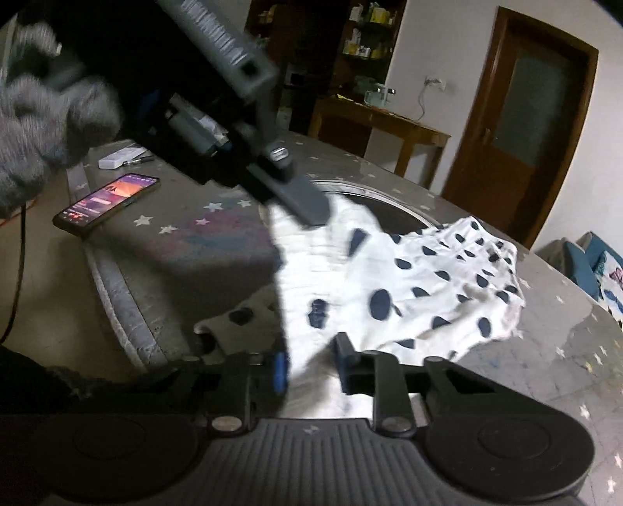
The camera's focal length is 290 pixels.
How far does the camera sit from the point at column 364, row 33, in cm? 211.8cm.
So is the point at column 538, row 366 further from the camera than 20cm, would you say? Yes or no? Yes.
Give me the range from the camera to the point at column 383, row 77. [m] 2.060m.
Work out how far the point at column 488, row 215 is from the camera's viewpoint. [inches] 81.3in.
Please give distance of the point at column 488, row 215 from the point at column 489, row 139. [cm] 65.0cm.
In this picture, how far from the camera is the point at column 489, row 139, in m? 1.854m.
